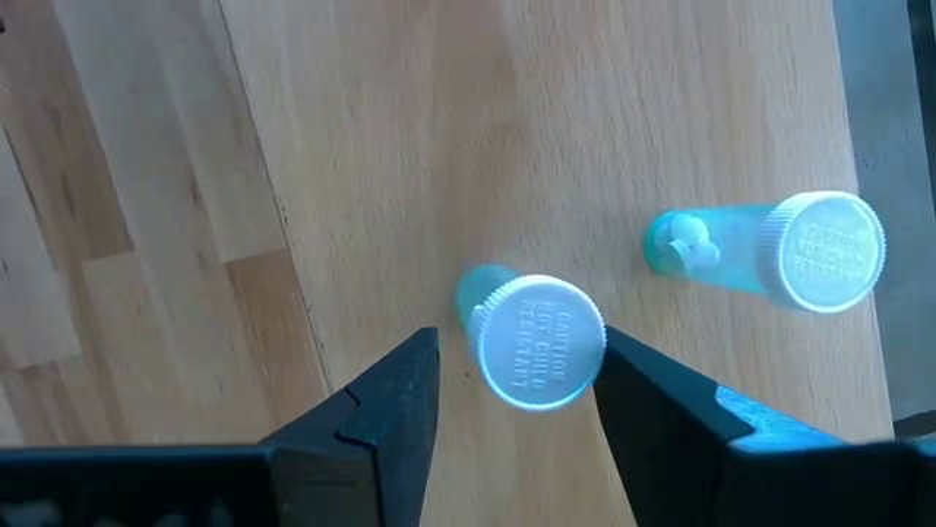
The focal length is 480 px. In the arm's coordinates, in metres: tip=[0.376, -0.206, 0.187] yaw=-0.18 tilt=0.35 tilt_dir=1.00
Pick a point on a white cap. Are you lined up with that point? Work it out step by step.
White cap: at (537, 324)
Going straight down, the gripper lands at: (523, 344)
Gap right in the picture ≈ -0.002 m
Gap up in the picture ≈ 0.008 m
Picture right, in the arm's axes = (cos(yaw), sin(yaw)) = (cos(-0.18), sin(-0.18)) = (0.984, -0.179)
Picture up, in the arm's axes = (-sin(yaw), cos(yaw)) = (0.179, 0.984)
Move = gap right · picture right + gap up · picture up = -0.002 · (0.984, -0.179) + 0.008 · (0.179, 0.984) = (-0.001, 0.008) m
New position = tip + move = (0.376, -0.206) + (-0.001, 0.008) = (0.375, -0.198) m
Distance to move = √((-0.001)² + 0.008²) = 0.008 m
Lined up (within 0.02 m)? 0.008 < 0.02, so yes
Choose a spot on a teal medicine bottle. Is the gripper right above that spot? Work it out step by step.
Teal medicine bottle: at (794, 251)
Going straight down, the gripper lands at: (523, 344)
Gap right in the picture ≈ 0.054 m
Gap up in the picture ≈ 0.021 m
Picture right, in the arm's axes = (cos(yaw), sin(yaw)) = (cos(-0.18), sin(-0.18)) = (0.984, -0.179)
Picture up, in the arm's axes = (-sin(yaw), cos(yaw)) = (0.179, 0.984)
Move = gap right · picture right + gap up · picture up = 0.054 · (0.984, -0.179) + 0.021 · (0.179, 0.984) = (0.057, 0.011) m
New position = tip + move = (0.376, -0.206) + (0.057, 0.011) = (0.433, -0.195) m
Distance to move = √(0.057² + 0.011²) = 0.058 m
Lined up (within 0.02 m)? 0.058 ≥ 0.02, so no
